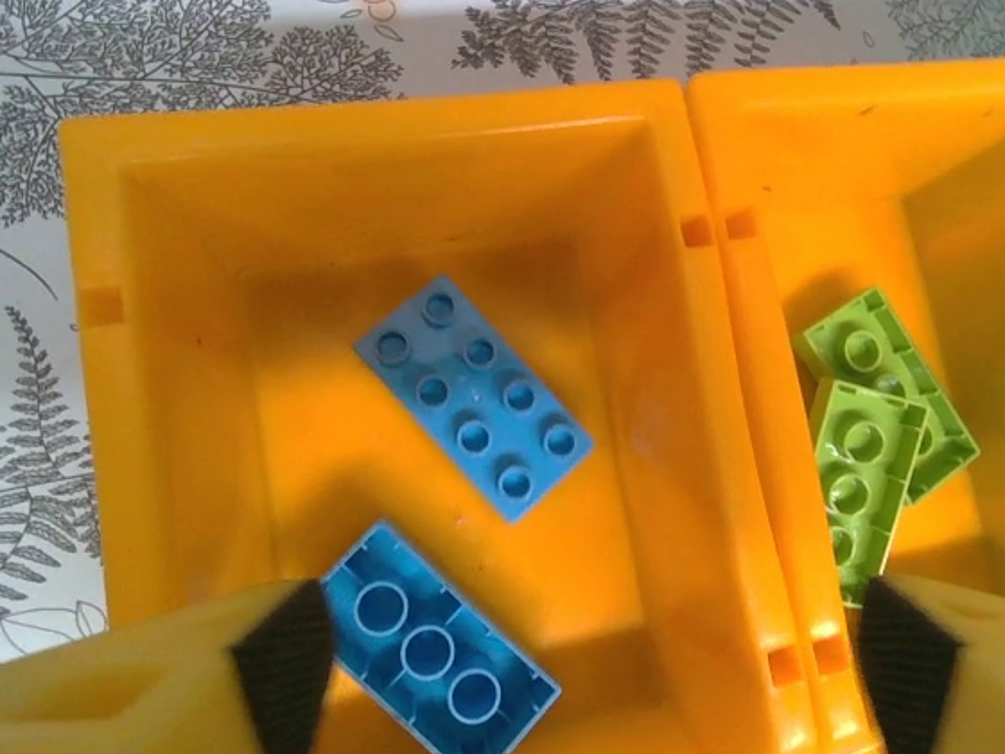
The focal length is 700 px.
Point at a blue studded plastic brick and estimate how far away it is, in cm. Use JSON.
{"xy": [424, 654], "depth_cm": 17.2}
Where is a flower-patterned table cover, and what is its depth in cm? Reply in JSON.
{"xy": [153, 17], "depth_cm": 20.5}
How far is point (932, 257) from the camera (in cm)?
23.7
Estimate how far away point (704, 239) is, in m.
0.14
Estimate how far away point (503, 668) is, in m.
0.18
